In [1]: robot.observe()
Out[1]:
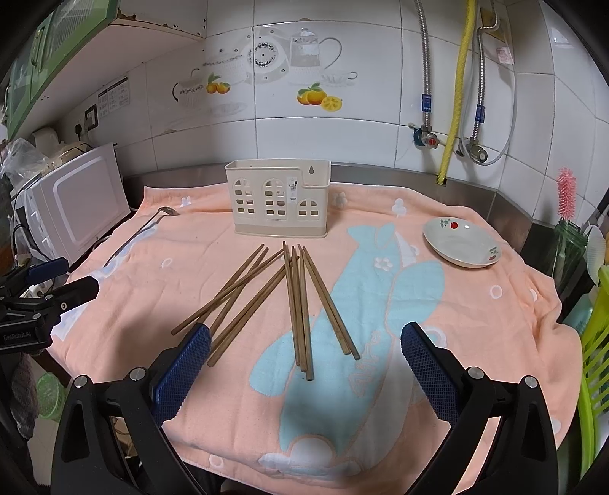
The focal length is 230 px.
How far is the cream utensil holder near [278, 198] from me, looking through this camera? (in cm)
41.6 centimetres.

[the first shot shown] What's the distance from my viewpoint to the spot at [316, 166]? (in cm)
It's roughly 43.1 centimetres from the lens.

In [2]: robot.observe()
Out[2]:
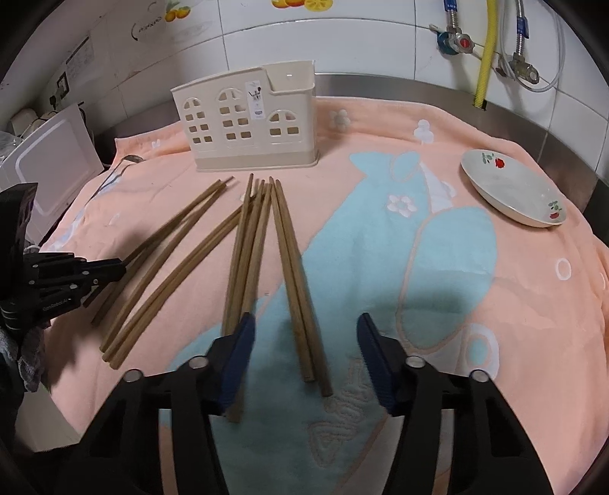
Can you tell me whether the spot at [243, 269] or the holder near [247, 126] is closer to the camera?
It's the spot at [243, 269].

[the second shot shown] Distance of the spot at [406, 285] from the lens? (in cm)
Somewhere near 16.8 centimetres.

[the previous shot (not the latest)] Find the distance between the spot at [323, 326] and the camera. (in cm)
29.3 centimetres, roughly.

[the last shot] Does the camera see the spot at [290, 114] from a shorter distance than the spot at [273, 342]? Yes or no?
no

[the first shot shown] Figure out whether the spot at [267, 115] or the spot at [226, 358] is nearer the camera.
The spot at [226, 358] is closer to the camera.

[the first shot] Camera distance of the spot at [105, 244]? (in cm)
Maybe 44.0 centimetres.

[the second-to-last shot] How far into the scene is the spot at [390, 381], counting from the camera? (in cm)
Roughly 22.4 centimetres from the viewpoint.

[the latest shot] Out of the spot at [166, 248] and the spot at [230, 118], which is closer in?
The spot at [166, 248] is in front.

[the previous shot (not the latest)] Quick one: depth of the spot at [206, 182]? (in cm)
Depth: 55.2 centimetres.

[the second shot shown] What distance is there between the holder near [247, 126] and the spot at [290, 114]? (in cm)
Roughly 5.7 centimetres.

